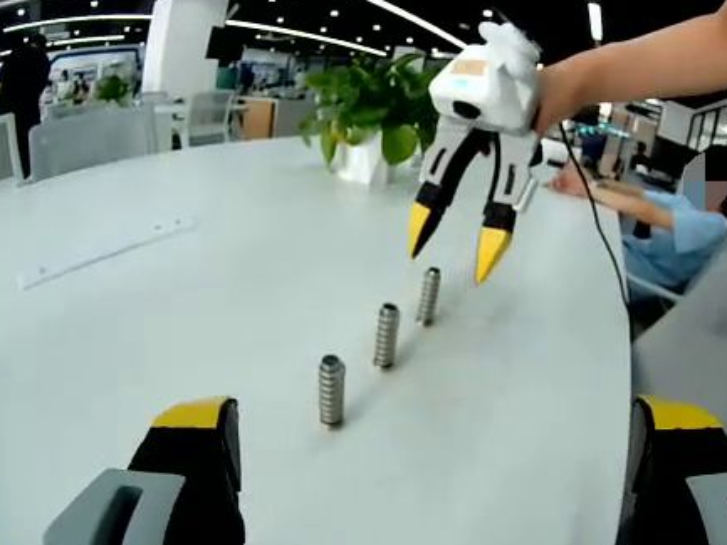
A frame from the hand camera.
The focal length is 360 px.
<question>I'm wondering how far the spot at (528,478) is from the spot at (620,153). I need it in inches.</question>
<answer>177.4 inches</answer>
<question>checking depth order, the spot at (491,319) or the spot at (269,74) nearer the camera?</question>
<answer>the spot at (491,319)</answer>
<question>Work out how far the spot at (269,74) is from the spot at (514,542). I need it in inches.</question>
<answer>269.4 inches</answer>
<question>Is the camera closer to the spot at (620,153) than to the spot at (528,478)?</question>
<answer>no</answer>
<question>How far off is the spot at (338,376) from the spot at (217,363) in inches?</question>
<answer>4.7 inches</answer>
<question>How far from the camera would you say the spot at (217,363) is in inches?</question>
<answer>10.3 inches</answer>
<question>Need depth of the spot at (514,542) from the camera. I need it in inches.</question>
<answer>5.7 inches</answer>
